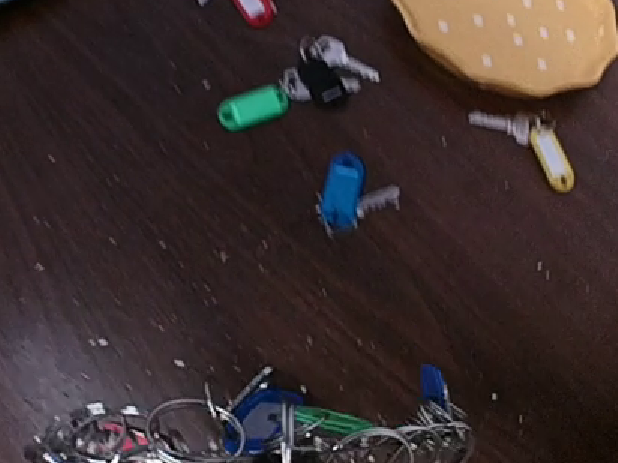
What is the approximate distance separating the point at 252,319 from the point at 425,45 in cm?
22.1

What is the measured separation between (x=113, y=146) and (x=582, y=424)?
355 millimetres

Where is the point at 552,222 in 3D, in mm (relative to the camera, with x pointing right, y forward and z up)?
(159, 306, 4)

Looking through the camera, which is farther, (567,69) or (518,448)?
(567,69)

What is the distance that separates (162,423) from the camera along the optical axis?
26.8 centimetres

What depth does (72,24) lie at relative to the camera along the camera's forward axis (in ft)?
1.251

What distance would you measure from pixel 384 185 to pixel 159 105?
0.551ft

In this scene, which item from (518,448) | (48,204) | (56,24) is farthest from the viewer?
(56,24)

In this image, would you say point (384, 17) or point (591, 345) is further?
point (384, 17)

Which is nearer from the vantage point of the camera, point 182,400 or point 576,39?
point 182,400

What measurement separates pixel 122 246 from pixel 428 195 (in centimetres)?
19.6

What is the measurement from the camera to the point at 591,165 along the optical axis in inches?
12.63

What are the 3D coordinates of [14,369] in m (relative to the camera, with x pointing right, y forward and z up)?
(-0.185, 0.278, -0.090)

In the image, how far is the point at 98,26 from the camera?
379mm

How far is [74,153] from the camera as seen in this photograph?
0.334 meters

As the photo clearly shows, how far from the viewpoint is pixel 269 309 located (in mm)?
292

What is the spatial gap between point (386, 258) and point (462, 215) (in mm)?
58

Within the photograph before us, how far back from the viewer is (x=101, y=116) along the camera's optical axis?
344 millimetres

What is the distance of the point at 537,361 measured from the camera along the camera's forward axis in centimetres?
27.6

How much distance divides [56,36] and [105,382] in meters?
0.293

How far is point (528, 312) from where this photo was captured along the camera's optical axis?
28.7cm

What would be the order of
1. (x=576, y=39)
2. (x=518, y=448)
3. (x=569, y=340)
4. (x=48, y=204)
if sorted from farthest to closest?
(x=576, y=39), (x=48, y=204), (x=569, y=340), (x=518, y=448)

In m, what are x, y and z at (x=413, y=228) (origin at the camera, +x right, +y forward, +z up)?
(0.064, 0.307, 0.002)
